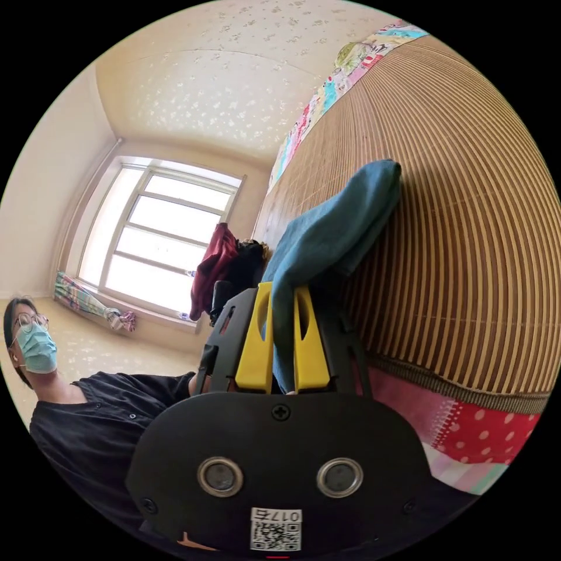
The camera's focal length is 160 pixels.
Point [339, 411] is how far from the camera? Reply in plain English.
Around 0.043 m.
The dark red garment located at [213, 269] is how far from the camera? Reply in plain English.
Around 0.535 m.
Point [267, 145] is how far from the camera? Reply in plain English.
Around 1.427 m.
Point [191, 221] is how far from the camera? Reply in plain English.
Around 1.722 m.
